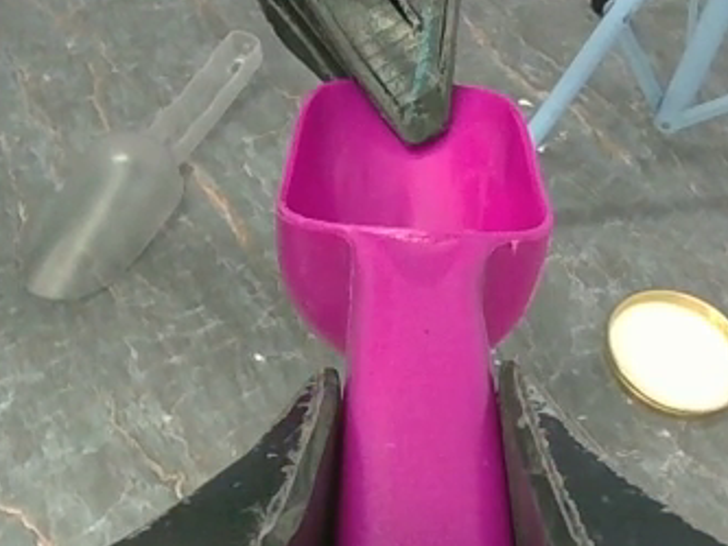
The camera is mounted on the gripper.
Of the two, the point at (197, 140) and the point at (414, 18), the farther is the point at (197, 140).
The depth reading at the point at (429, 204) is 23 centimeters.
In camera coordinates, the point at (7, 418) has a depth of 48 centimeters.
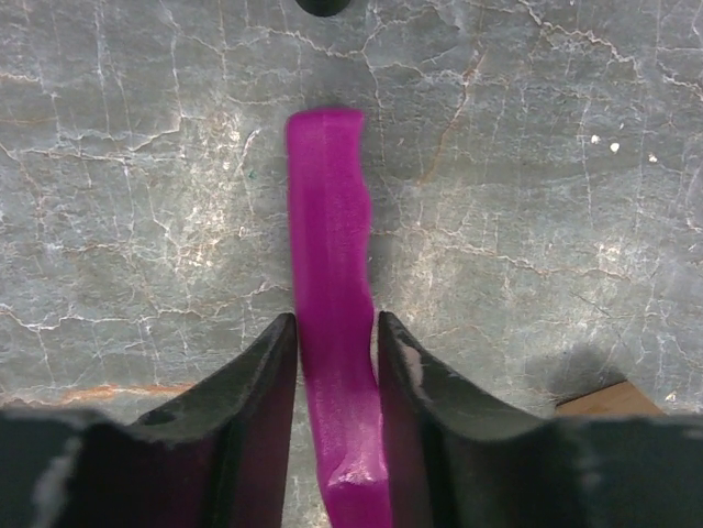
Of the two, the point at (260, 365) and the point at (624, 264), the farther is the point at (624, 264).
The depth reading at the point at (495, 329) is 17 centimeters.
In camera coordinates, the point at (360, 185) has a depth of 13 centimeters.
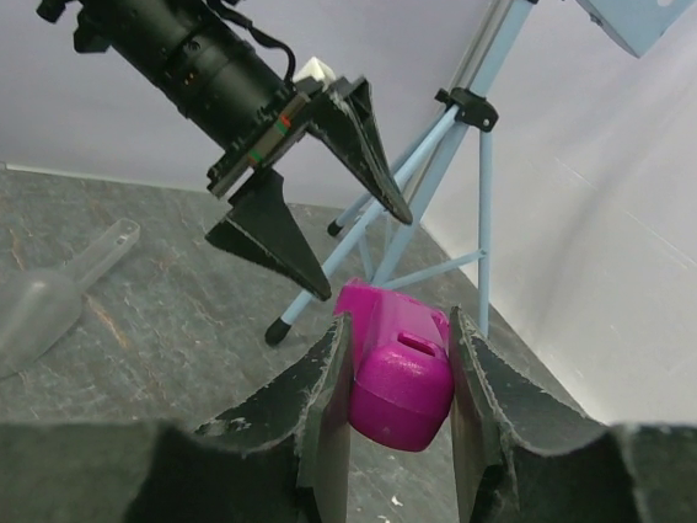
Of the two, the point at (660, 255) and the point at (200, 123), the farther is the point at (660, 255).
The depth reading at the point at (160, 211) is 70 centimeters.
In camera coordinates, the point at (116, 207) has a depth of 67 centimeters.
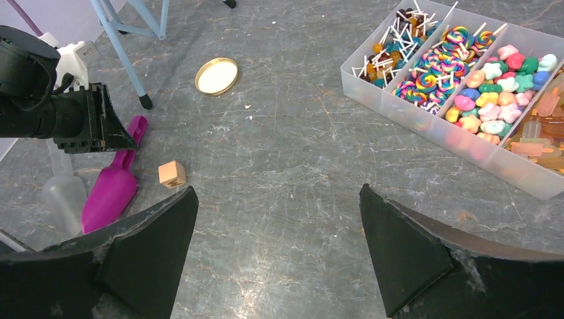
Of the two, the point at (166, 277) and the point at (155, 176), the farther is the point at (155, 176).
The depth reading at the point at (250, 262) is 38 centimeters.
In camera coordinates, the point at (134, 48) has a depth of 66 centimeters.
